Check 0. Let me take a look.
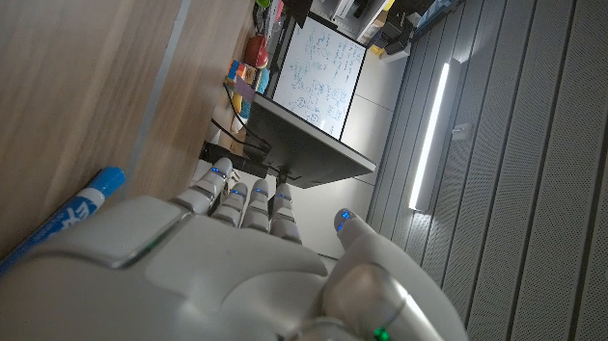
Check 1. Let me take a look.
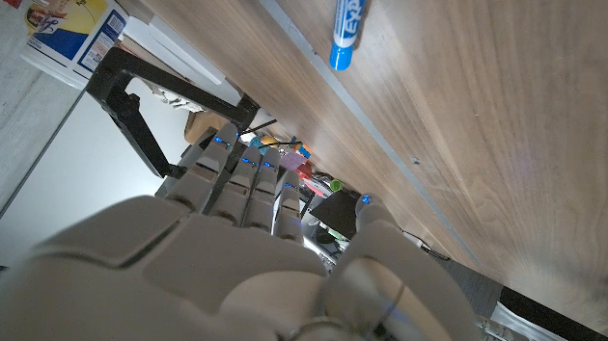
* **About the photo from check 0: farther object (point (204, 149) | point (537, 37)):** point (537, 37)
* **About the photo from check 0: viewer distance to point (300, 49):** 212cm
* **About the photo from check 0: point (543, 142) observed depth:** 120cm
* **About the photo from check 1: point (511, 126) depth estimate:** 16cm
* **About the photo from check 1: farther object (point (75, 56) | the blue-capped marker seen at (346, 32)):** point (75, 56)
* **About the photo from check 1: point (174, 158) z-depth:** 190cm
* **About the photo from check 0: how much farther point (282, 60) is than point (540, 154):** 86cm
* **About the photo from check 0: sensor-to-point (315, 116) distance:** 215cm
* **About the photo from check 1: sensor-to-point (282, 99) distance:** 36cm
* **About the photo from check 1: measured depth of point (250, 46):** 27cm
